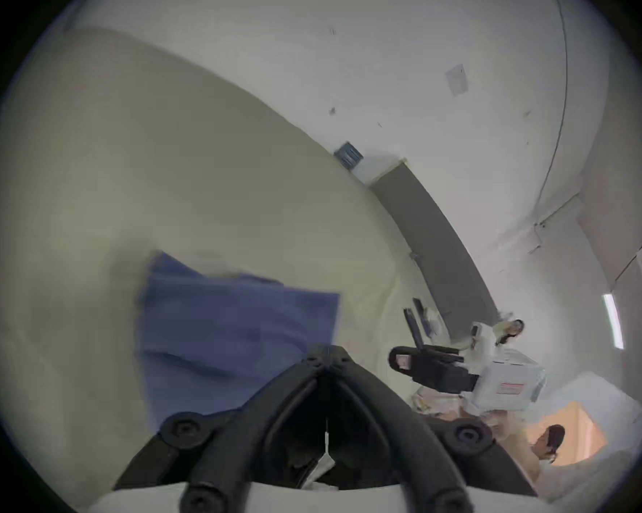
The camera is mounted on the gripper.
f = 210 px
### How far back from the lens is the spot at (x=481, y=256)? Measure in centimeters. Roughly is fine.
~140cm

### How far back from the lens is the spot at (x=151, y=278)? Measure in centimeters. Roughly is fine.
~17cm

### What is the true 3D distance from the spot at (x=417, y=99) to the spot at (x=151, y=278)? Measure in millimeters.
~1437mm

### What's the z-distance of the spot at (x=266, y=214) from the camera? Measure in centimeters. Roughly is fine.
~39cm

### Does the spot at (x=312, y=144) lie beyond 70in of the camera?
No

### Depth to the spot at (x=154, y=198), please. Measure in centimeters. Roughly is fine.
~22cm

